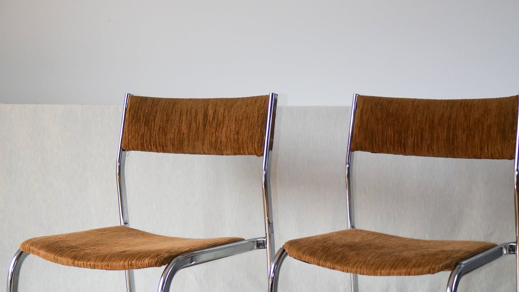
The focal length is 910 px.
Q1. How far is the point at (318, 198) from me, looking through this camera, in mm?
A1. 2557 millimetres

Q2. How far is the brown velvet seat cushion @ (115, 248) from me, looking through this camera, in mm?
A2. 2060 millimetres

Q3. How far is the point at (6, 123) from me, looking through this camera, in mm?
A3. 2570 millimetres

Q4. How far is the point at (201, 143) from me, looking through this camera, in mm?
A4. 2359 millimetres

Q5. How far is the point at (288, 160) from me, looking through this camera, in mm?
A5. 2552 millimetres

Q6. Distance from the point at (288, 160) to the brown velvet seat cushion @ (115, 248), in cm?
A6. 65.8 centimetres

